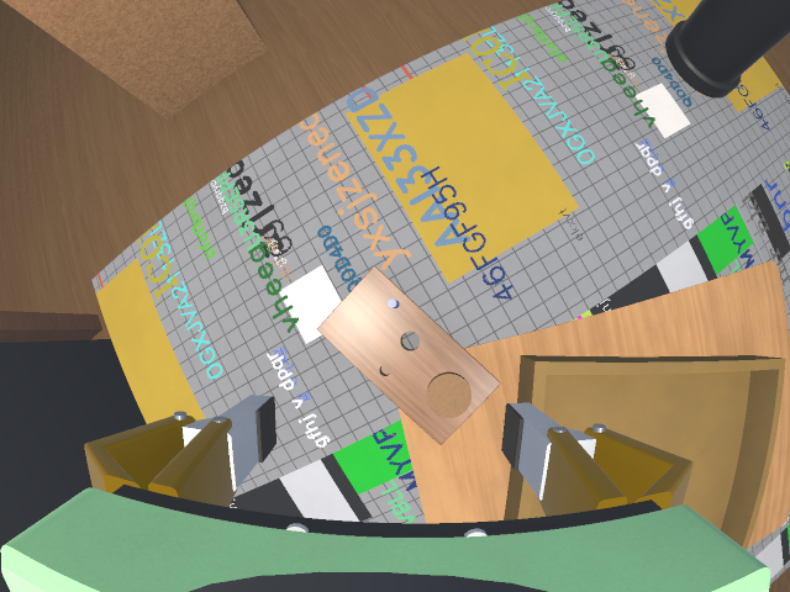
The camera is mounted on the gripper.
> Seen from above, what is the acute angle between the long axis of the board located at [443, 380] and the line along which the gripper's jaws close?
41 degrees
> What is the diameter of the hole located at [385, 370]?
0.009 m
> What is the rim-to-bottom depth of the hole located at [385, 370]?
0.010 m
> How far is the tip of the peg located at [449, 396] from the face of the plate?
0.010 m
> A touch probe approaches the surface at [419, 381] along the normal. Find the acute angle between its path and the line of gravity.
0 degrees
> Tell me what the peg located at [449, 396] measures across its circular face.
0.032 m
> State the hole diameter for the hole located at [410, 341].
0.014 m
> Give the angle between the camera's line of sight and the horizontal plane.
83 degrees
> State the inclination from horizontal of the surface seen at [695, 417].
0 degrees
